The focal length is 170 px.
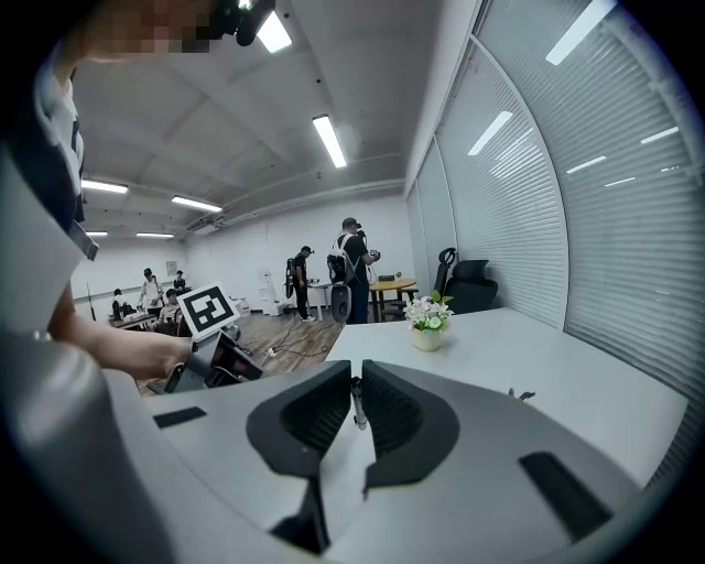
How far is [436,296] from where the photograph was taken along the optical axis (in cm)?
63.0

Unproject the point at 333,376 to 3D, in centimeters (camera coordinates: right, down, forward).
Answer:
(-1.3, 5.5, 8.7)

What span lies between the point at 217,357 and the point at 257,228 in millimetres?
5041

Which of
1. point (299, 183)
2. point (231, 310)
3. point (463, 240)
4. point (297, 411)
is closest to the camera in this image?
point (297, 411)

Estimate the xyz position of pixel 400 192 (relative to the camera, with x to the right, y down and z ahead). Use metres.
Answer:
(1.025, -2.068, 3.597)

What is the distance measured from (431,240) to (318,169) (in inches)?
104.42

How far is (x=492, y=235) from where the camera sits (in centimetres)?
90.1

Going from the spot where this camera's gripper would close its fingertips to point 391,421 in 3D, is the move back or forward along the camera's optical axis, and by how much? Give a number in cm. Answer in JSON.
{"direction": "back", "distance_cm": 3.6}

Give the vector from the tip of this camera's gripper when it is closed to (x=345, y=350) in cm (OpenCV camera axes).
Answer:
(-4.2, 24.8, 57.1)

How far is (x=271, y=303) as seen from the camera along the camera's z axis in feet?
13.606

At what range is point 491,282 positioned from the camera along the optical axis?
88.7 centimetres

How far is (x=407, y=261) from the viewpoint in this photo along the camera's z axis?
3672mm

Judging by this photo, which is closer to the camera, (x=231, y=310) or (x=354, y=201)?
(x=231, y=310)

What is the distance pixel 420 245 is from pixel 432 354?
268.4 centimetres

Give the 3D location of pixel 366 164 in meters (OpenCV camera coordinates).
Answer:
(0.200, -2.436, 3.110)

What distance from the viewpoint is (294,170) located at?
3.175 meters

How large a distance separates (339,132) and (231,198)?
3194mm

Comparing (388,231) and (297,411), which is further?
(388,231)

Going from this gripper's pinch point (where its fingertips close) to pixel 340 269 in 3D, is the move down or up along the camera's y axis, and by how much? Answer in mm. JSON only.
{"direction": "up", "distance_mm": 172}

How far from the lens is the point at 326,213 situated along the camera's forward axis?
152.30 inches

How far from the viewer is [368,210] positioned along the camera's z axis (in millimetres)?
3728

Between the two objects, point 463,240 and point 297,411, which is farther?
point 463,240

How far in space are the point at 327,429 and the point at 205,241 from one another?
6950 millimetres

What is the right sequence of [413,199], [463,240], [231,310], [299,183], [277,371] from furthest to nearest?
[299,183], [413,199], [277,371], [463,240], [231,310]

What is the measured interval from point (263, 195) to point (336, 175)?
189.0 centimetres

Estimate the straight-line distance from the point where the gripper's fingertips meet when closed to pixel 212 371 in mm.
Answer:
184

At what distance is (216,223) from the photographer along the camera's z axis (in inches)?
156.12
